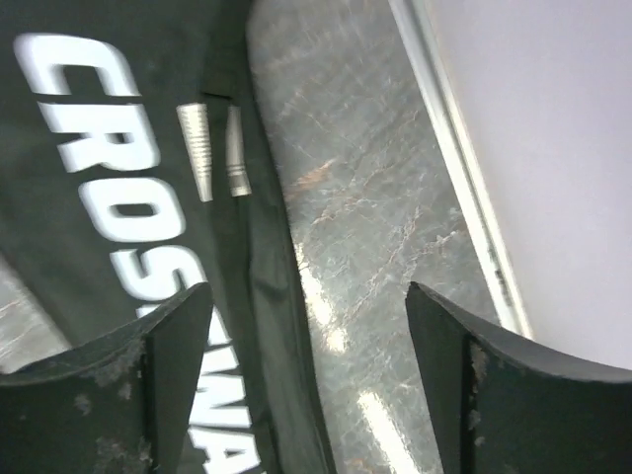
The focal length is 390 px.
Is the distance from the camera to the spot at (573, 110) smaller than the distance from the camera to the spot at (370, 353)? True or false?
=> true
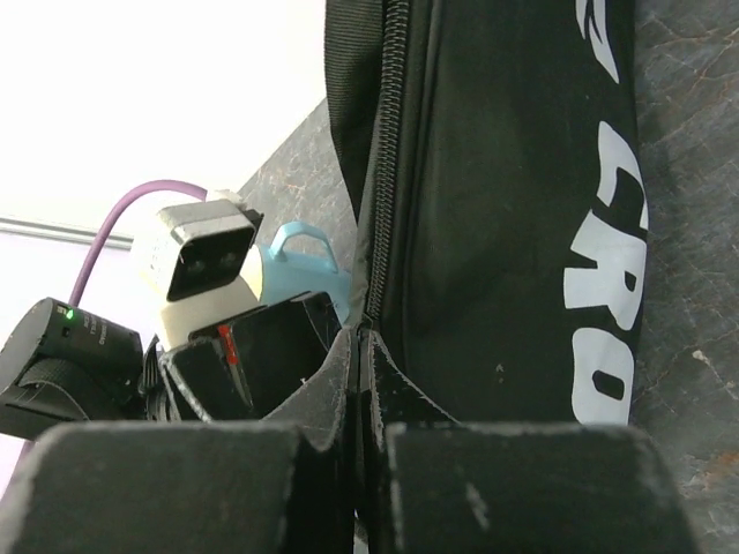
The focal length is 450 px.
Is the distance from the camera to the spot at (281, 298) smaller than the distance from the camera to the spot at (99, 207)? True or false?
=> true
